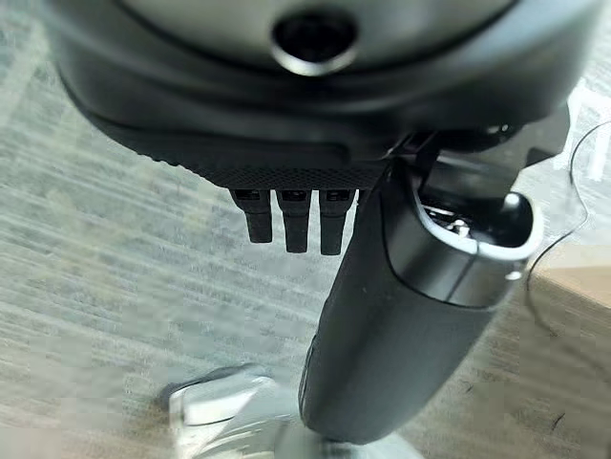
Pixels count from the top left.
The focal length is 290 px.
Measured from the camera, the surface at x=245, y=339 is 55.4cm away.
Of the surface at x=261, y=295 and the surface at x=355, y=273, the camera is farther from the surface at x=261, y=295.
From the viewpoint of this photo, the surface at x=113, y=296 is 50.3cm away.
